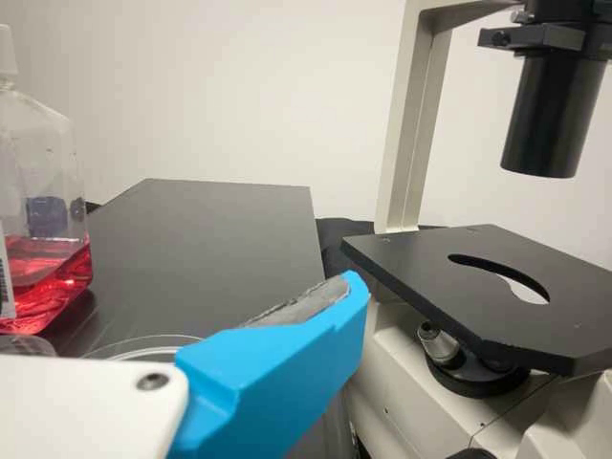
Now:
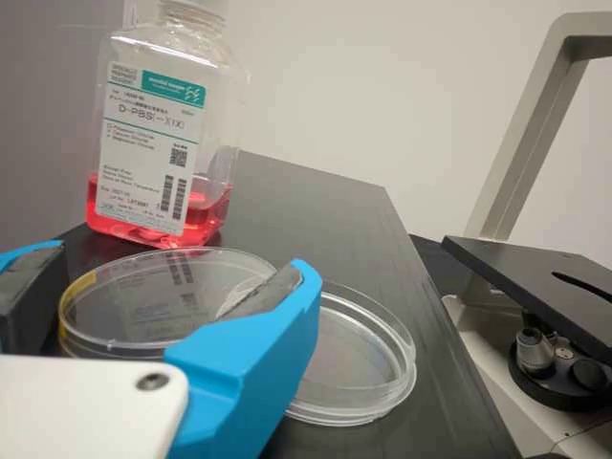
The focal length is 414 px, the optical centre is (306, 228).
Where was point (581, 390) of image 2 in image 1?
[493, 374]
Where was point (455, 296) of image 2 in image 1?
[370, 295]
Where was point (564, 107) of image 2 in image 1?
[438, 83]
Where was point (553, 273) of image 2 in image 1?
[449, 257]
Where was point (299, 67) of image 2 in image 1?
[209, 77]
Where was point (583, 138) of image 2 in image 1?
[502, 95]
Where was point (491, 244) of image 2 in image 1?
[393, 236]
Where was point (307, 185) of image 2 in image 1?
[218, 204]
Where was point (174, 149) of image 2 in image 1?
out of view
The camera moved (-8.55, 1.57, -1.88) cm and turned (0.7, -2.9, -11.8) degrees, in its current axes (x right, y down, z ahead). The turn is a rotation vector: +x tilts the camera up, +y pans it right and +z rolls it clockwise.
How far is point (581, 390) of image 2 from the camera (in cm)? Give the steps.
Same point in image 1: (493, 374)
Lens distortion: small
Without the rotation = (493, 374) rotated by (-0.7, 2.9, 11.8) degrees = (484, 421)
Disparity in x = 484 - 581 = -97 px
Pixels from centre = 484 - 306 = 178 px
Depth = (focal length * move right - pixels from centre * move ahead) / disparity = (414 * (-8.55) - 178 * (-1.88)) / (-97) = (-3539.7 - (-334.64)) / (-97) = -3205.06 / (-97) = 33.0 cm
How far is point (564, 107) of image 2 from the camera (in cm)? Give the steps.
Same point in image 1: (438, 83)
Lens distortion: small
Without the rotation = (438, 83) rotated by (-0.7, 2.9, 11.8) degrees = (488, 119)
Disparity in x = 488 - 564 = -76 px
Pixels from centre = 488 - 306 = 182 px
Depth = (focal length * move right - pixels from centre * move ahead) / disparity = (414 * (-8.55) - 182 * (-1.88)) / (-76) = (-3539.7 - (-342.16)) / (-76) = -3197.54 / (-76) = 42.1 cm
